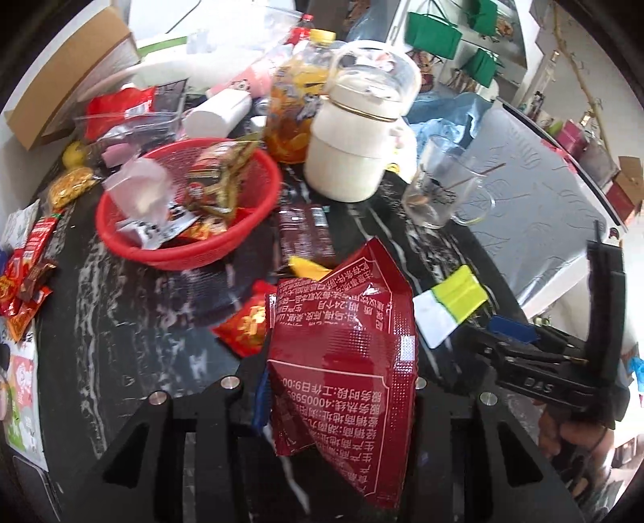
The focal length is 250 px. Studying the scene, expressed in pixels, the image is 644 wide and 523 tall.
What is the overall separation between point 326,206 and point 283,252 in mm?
106

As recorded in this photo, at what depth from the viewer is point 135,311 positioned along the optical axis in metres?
0.167

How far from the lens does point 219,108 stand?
297 mm

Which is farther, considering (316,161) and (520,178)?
(520,178)

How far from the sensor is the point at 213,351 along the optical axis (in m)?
0.170

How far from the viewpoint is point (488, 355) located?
5.87 inches

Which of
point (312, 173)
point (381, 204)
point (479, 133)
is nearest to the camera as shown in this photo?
point (312, 173)

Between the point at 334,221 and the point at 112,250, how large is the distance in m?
0.227

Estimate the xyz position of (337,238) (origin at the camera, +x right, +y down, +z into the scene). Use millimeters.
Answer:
(17, -37, 263)

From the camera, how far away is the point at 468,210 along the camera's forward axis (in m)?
0.533

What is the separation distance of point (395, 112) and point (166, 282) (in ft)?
0.898

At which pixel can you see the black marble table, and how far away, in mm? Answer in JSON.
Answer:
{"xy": [133, 342], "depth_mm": 153}

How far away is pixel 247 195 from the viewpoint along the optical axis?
0.795ft

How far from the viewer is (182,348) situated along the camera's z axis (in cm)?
16.4

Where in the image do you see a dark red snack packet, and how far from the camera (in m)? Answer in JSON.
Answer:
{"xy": [346, 362], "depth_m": 0.071}

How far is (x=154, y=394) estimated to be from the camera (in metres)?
0.064

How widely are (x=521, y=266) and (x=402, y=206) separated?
0.382m

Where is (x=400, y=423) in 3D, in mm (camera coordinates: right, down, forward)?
(24, 46, 62)

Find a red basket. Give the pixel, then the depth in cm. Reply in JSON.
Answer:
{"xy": [189, 201], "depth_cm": 20.6}

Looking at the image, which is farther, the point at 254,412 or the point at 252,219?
the point at 252,219
